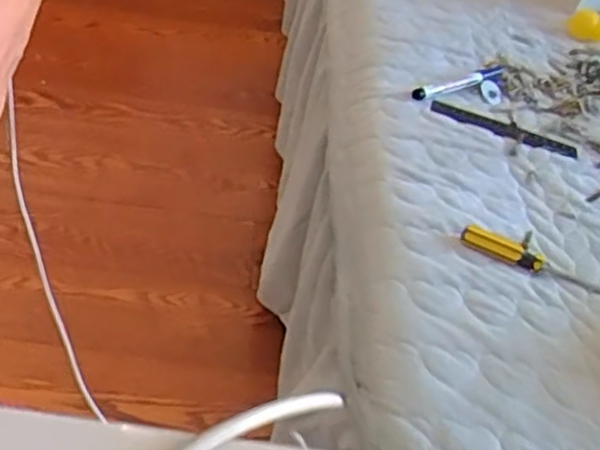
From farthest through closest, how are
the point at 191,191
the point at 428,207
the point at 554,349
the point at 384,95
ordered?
the point at 191,191, the point at 384,95, the point at 428,207, the point at 554,349

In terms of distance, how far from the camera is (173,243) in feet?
3.918

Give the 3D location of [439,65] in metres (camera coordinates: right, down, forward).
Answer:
(0.160, -0.185, 0.863)

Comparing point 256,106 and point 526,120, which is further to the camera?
point 256,106

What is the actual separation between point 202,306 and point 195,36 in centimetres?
73.1

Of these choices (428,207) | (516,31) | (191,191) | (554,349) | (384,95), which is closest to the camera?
(554,349)

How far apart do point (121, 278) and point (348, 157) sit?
1.763ft

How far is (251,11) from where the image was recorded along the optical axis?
1.567m

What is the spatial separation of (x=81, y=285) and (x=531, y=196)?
681 millimetres

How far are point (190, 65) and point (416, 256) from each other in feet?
3.363

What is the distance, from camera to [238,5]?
159.8 cm

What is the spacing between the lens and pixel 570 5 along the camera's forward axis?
1017 mm

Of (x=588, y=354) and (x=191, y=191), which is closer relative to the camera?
(x=588, y=354)

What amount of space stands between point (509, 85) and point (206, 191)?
59.0 cm

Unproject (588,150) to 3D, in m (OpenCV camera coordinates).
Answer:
(0.304, -0.080, 0.808)

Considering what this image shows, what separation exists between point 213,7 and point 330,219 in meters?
1.029

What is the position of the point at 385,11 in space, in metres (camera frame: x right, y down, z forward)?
(0.106, -0.267, 0.925)

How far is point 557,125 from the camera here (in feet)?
2.745

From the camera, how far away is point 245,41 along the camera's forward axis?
5.048 feet

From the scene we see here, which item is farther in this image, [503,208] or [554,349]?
[503,208]

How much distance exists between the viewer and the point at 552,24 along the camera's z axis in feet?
3.307

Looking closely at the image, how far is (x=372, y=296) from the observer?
611 millimetres

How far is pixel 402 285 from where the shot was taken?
0.605 metres
